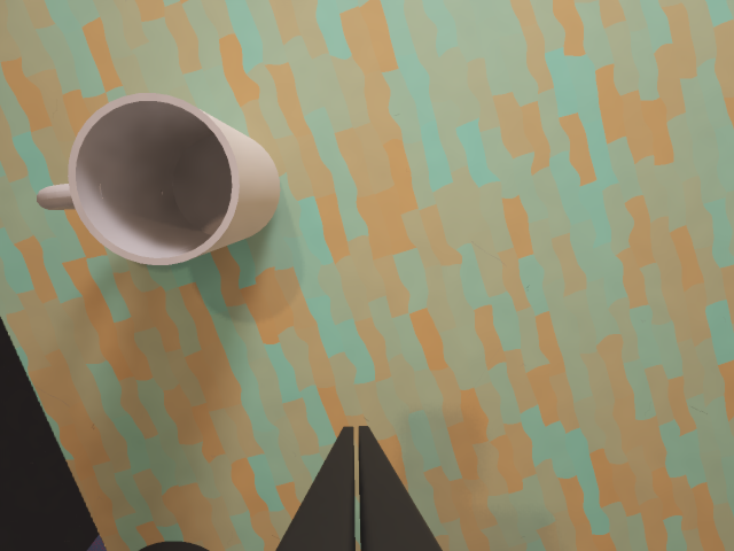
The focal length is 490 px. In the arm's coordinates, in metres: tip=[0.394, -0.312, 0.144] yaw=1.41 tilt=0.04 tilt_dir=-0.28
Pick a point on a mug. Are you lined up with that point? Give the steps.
Mug: pixel (165, 180)
Where the gripper would land: (355, 287)
Gap right in the image ≈ -0.112 m
Gap up in the image ≈ 0.069 m
Image right, in the arm's axes = (cos(yaw), sin(yaw)) = (cos(1.41), sin(1.41)) = (0.160, 0.987)
Image up, in the arm's axes = (-sin(yaw), cos(yaw)) = (-0.987, 0.160)
Move = gap right × image right + gap up × image up = -0.112 × (0.160, 0.987) + 0.069 × (-0.987, 0.160) = (-0.086, -0.100) m
New position = tip + move = (0.394, -0.312) + (-0.086, -0.100) = (0.308, -0.412) m
Length of the move = √((-0.086)² + (-0.100)²) = 0.132 m
Lined up (within 0.02 m)? 0.132 ≥ 0.02, so no
